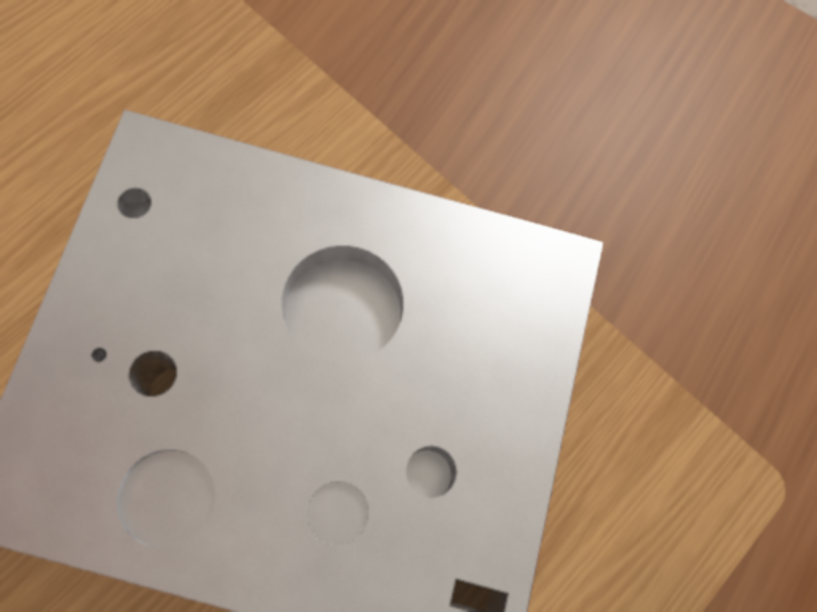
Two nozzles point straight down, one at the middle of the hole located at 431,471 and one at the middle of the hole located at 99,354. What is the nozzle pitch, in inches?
4.7 inches
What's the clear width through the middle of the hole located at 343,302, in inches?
1.7 inches
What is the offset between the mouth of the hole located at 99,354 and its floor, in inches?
0.4 inches
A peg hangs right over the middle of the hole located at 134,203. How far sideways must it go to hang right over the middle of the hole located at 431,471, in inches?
5.7 inches
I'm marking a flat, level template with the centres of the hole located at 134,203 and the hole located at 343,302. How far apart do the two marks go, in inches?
3.3 inches
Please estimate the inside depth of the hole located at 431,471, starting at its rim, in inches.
0.6 inches
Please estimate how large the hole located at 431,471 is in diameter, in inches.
0.7 inches
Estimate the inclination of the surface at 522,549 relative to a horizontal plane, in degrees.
0°
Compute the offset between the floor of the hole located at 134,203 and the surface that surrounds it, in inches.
0.5 inches
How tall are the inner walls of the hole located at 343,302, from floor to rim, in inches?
0.6 inches
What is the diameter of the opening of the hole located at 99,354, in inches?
0.2 inches
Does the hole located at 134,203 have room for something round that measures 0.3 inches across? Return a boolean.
true
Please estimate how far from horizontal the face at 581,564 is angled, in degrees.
0°
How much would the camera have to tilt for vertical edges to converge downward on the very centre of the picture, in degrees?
17°
